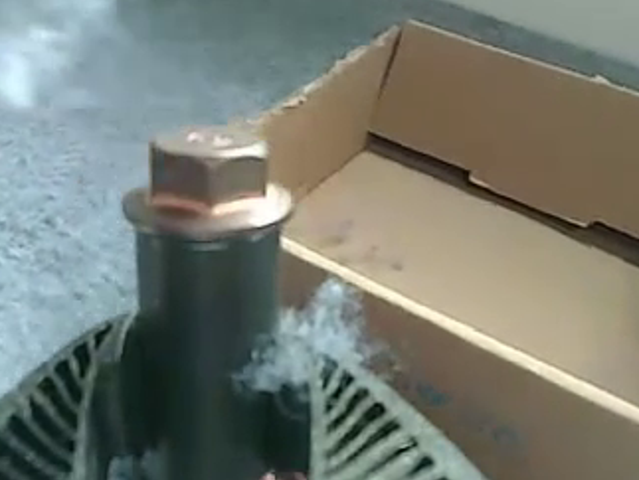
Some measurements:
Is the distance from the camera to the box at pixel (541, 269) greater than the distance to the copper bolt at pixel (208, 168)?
Yes.

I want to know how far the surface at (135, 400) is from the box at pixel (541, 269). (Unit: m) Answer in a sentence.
The distance separating the surface at (135, 400) and the box at pixel (541, 269) is roughly 0.238 metres.

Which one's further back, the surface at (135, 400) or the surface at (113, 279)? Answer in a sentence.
Between the surface at (135, 400) and the surface at (113, 279), the more distant from the lens is the surface at (113, 279).

